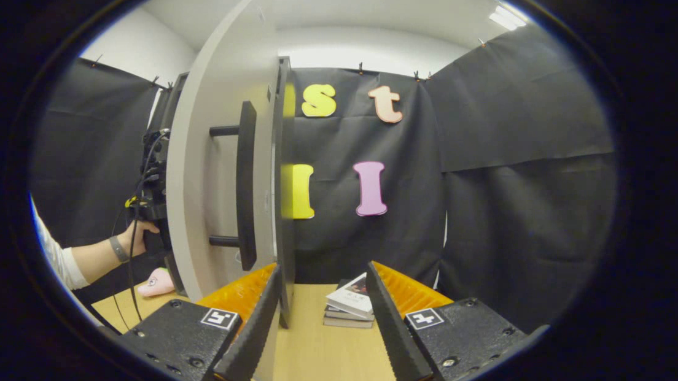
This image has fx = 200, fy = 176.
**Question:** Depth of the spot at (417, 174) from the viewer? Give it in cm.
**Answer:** Depth: 89.0 cm.

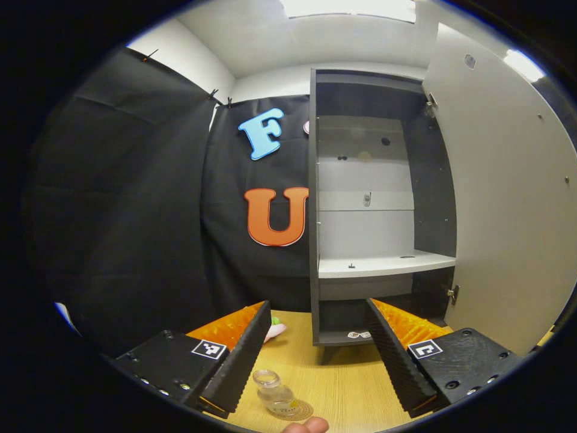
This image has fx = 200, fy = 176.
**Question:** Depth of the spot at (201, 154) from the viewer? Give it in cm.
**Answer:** Depth: 85.3 cm.

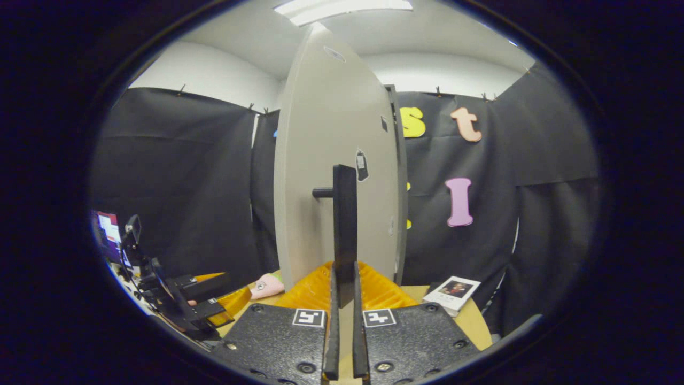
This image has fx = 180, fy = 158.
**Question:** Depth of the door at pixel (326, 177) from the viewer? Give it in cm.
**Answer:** Depth: 14.6 cm.

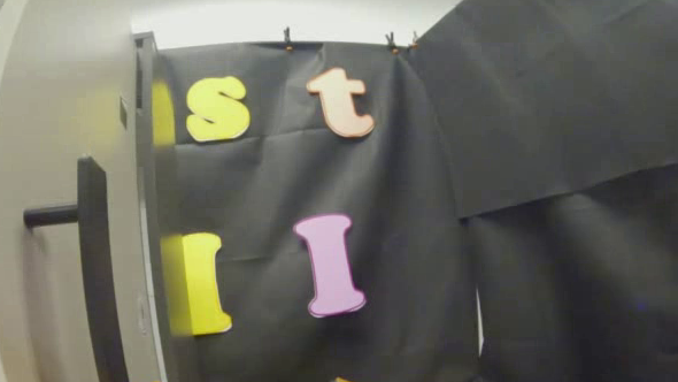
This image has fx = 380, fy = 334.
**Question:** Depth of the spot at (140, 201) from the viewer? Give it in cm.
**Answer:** Depth: 38.5 cm.

